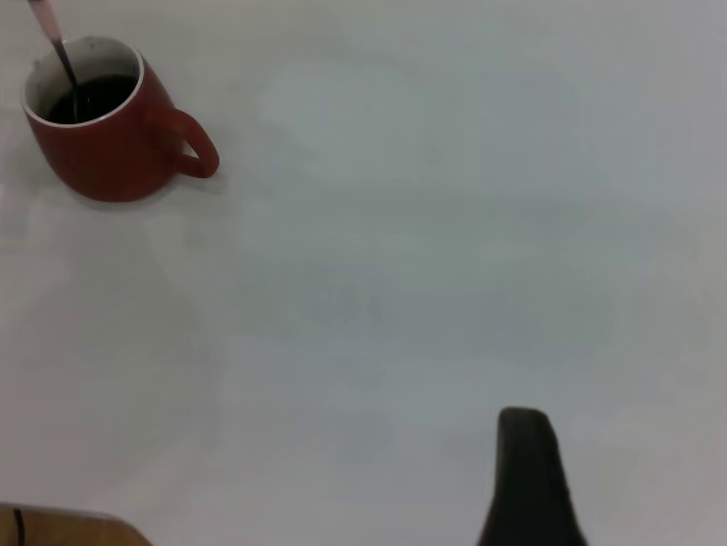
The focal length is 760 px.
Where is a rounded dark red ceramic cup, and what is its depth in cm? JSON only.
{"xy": [120, 156], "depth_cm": 51.7}
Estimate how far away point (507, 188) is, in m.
0.566
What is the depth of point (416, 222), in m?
0.552
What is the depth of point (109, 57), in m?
0.525
